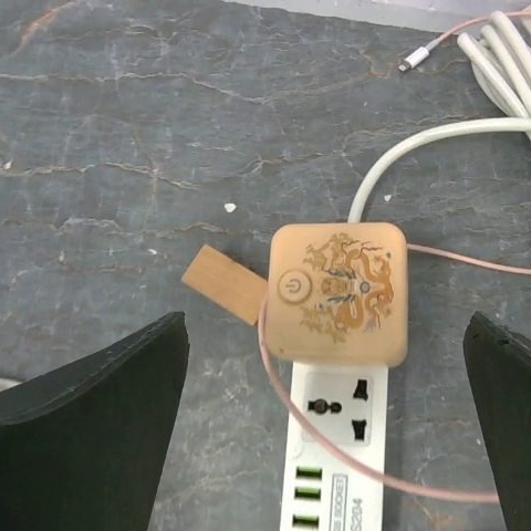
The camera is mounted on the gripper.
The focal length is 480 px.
- If the gripper drifted off the small wooden block at pixel (217, 276) and ended up over the white socket strip, which way did it drift, right or left?
- Right
- Approaching the beige cube plug to sweep it over to the small wooden block at pixel (217, 276): come at it from the right or left, in camera terms?
- Right
